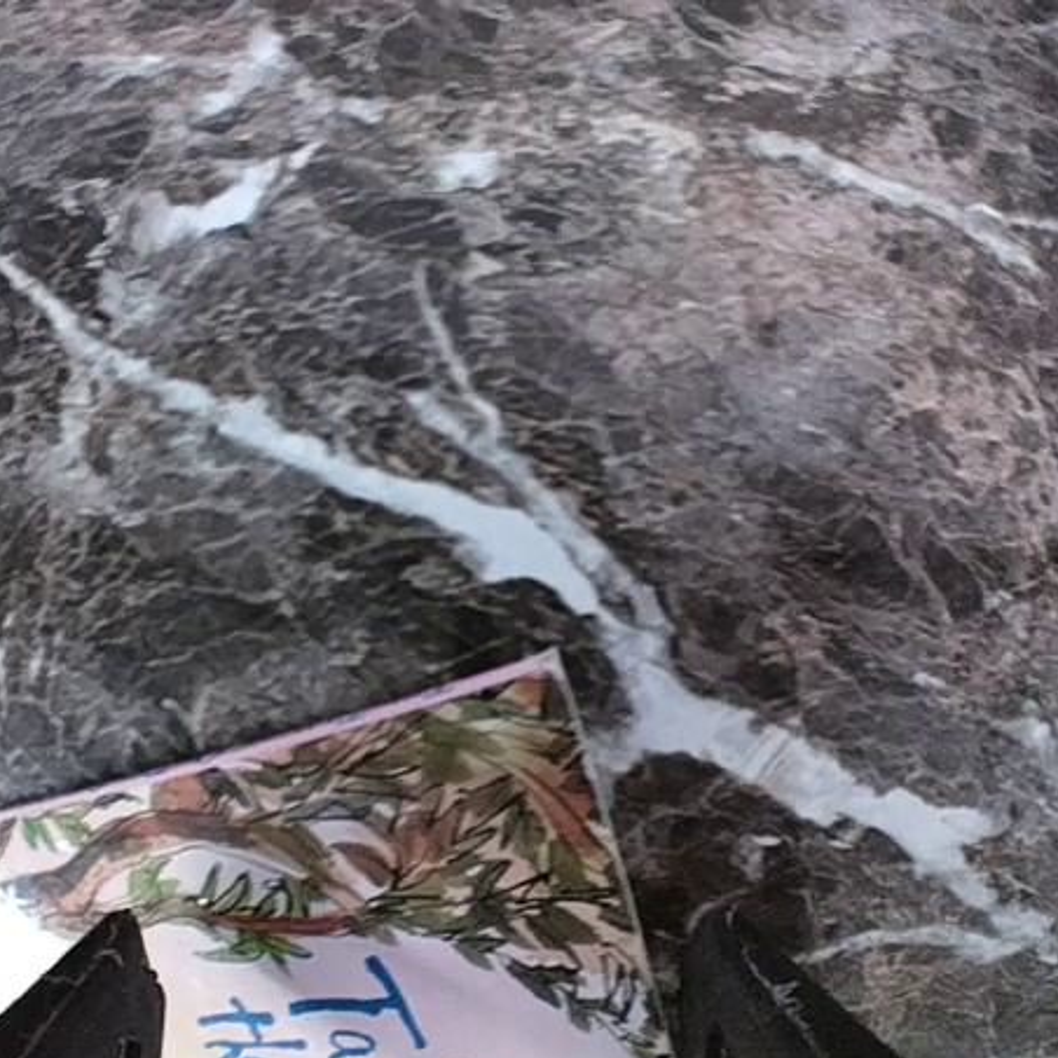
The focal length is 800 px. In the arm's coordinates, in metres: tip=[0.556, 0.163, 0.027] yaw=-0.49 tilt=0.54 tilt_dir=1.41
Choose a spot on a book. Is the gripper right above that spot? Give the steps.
Book: at (380, 902)
Spot straight below the gripper: (426, 960)
Gap right in the picture ≈ -0.006 m
Gap up in the picture ≈ 0.008 m
Picture right, in the arm's axes = (cos(yaw), sin(yaw)) = (cos(-0.49), sin(-0.49)) = (0.882, -0.471)
Picture up, in the arm's axes = (-sin(yaw), cos(yaw)) = (0.471, 0.882)
Move = gap right × picture right + gap up × picture up = -0.006 × (0.882, -0.471) + 0.008 × (0.471, 0.882) = (-0.002, 0.010) m
New position = tip + move = (0.556, 0.163) + (-0.002, 0.010) = (0.554, 0.173) m
Distance to move = √((-0.002)² + 0.010²) = 0.010 m
Lined up (within 0.02 m)? 0.010 < 0.02, so yes
